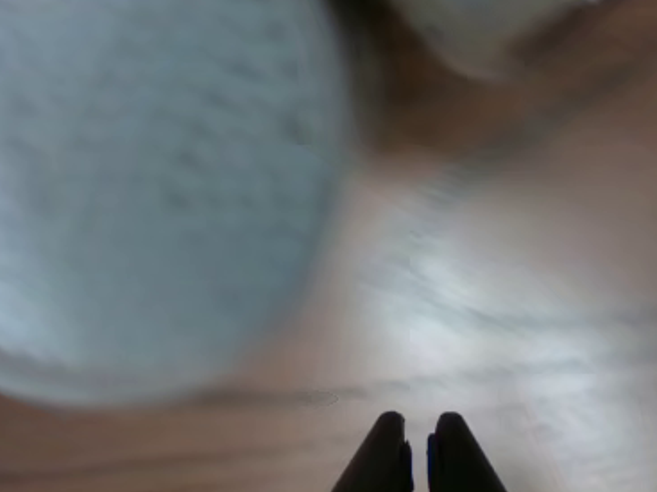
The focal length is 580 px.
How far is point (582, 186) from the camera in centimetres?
14.6

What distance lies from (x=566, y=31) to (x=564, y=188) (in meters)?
0.040

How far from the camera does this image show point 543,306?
15.9cm

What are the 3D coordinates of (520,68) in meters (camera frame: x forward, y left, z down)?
(0.139, -0.048, -0.044)

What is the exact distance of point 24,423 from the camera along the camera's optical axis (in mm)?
205

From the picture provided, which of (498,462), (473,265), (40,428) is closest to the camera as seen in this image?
(473,265)

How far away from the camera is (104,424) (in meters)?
0.199

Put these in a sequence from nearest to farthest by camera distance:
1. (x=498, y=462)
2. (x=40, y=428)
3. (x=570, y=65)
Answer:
1. (x=570, y=65)
2. (x=498, y=462)
3. (x=40, y=428)

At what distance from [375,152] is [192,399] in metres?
0.098

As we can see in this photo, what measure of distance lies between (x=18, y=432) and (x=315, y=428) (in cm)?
9.9

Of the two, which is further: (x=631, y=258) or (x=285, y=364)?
(x=285, y=364)

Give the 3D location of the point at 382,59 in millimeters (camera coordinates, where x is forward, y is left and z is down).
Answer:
(145, -14, -47)

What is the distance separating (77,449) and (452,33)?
0.176m

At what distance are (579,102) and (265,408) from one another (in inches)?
5.06

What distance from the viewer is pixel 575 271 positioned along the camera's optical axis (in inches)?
6.05

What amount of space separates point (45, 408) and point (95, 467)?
0.026 metres

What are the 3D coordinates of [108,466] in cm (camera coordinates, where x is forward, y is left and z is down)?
(20.5, 7.2, 7.3)

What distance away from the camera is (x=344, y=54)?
5.75 inches

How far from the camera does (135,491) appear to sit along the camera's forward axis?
207 millimetres

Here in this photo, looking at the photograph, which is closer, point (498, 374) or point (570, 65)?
point (570, 65)

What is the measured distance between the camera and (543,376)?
16.6cm

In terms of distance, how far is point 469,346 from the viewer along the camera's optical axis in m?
0.167
